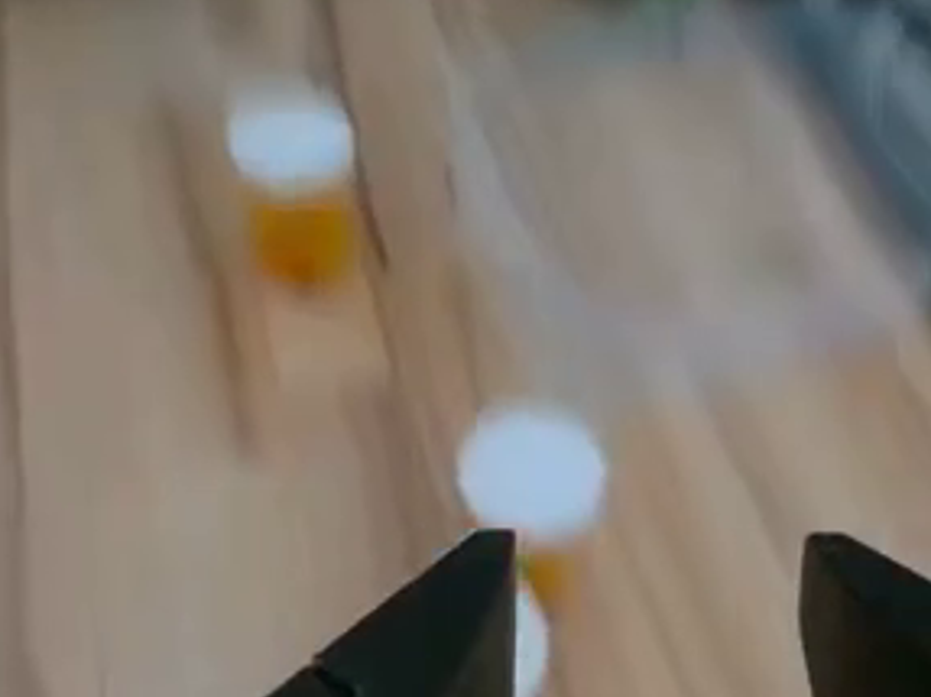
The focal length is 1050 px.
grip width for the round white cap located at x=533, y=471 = 4.5 centimeters.
